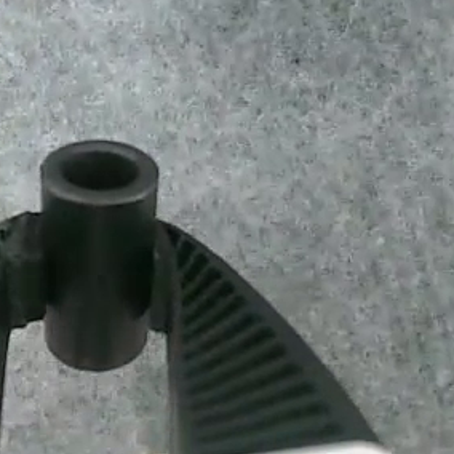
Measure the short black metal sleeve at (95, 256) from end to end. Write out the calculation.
Physical span ≈ 4.1 cm
Edge pixels: (92, 370), (100, 141)
Span in the image = √((100 − 92)² + (370 − 141)²) = 229 px
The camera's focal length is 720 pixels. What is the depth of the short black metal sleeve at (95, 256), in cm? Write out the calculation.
Distance = focal length × physical span ÷ span in the image = 720 × 4.1 ÷ 229 = 12.9 cm
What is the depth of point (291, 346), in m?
0.097
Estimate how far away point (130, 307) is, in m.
0.126
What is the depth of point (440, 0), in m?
0.214
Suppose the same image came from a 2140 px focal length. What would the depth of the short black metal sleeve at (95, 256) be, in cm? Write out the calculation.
Distance = focal length × physical span ÷ span in the image = 2140 × 4.1 ÷ 229 = 38.3 cm
